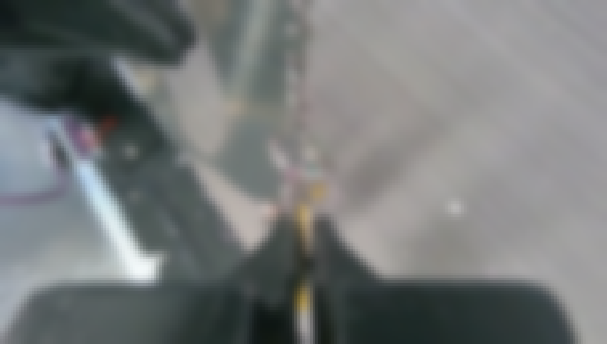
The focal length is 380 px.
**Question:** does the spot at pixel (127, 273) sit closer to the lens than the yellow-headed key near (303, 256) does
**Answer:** no

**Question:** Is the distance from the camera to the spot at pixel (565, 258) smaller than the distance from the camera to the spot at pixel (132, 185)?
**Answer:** yes

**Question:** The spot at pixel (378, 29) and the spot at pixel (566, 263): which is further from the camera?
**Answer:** the spot at pixel (378, 29)

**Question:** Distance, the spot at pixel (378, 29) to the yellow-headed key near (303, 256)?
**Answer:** 0.359 m

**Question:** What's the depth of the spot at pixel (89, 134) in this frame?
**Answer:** 0.485 m

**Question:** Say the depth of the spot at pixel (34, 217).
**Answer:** 0.488 m

